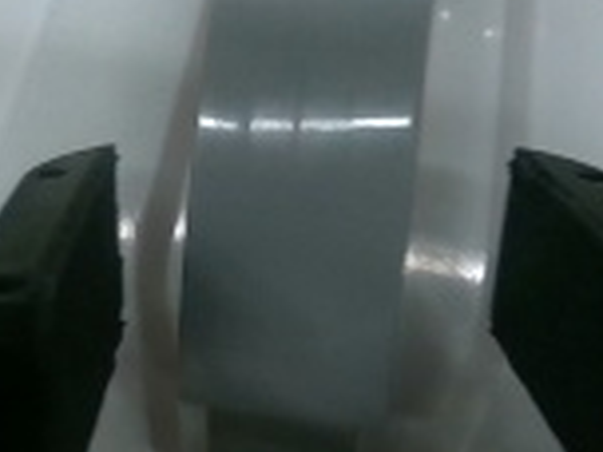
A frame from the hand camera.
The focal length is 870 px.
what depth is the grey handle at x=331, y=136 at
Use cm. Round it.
10cm
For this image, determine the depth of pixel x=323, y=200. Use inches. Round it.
4in
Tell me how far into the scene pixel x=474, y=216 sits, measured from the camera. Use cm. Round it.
14cm
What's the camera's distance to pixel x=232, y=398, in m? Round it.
0.10m
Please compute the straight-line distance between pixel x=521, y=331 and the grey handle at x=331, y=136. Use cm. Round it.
3cm
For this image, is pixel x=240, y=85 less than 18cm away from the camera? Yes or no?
yes
